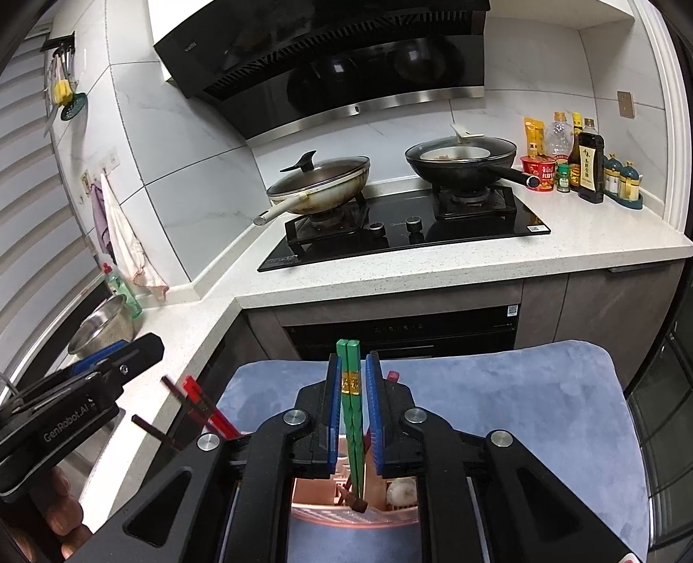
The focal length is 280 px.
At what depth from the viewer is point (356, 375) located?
175 millimetres

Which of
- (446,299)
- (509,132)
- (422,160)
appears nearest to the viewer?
(446,299)

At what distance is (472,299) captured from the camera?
1.842 ft

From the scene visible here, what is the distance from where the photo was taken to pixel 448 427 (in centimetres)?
6.9

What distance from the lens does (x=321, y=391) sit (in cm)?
9.3

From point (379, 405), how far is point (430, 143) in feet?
2.895

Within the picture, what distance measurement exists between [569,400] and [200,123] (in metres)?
1.159

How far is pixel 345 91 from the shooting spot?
0.770 meters

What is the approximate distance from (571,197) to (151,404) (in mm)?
1249

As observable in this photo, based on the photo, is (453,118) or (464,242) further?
(453,118)

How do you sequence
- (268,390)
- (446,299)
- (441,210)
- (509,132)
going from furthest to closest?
(509,132), (441,210), (446,299), (268,390)

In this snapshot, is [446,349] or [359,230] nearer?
[446,349]

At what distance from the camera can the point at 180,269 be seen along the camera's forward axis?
675mm

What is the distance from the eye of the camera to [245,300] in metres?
0.671

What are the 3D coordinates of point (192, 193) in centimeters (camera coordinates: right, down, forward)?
(-46.2, -26.8, 72.0)

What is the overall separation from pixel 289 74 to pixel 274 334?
0.807 meters

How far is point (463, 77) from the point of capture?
26.07 inches

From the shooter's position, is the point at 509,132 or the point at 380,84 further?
the point at 509,132

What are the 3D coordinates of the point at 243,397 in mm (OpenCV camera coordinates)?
(-189, 210, 453)

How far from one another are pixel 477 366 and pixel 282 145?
3.378ft

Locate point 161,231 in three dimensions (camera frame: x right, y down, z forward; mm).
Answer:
(-489, -138, 612)

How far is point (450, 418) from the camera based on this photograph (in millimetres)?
325

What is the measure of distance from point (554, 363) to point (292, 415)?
0.429 metres
